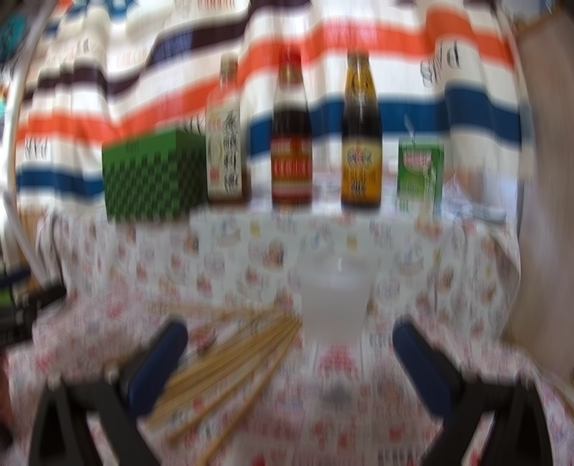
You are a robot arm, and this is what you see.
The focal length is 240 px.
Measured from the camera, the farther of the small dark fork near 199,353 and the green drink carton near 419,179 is the green drink carton.
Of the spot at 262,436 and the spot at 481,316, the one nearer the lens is the spot at 262,436.
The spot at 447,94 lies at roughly 0.24 m from the camera.
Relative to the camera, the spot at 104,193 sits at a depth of 0.33 m.
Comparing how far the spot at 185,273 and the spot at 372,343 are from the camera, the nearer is the spot at 372,343.
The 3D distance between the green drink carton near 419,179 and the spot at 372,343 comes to 0.23 m.
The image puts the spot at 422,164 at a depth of 0.30 m.
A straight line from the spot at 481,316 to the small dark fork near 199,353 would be 0.45 m long.
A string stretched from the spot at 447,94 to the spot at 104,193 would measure 0.56 m.
